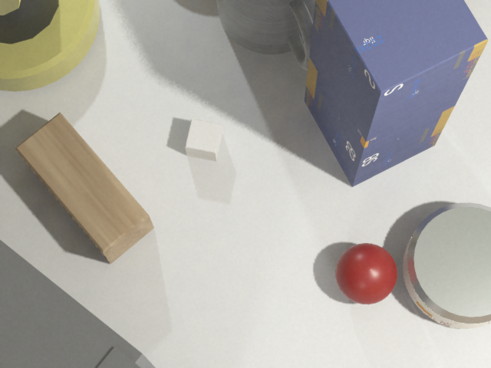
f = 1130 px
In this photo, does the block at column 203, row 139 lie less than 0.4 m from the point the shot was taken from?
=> No.
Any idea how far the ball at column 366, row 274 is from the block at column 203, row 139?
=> Around 0.153 m.
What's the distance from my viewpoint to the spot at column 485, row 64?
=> Around 0.852 m.
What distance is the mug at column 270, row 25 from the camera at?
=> Around 0.803 m.
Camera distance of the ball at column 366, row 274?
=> Around 0.770 m.
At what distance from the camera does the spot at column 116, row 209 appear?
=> Around 0.783 m.
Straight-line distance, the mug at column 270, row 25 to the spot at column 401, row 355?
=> Around 0.250 m.
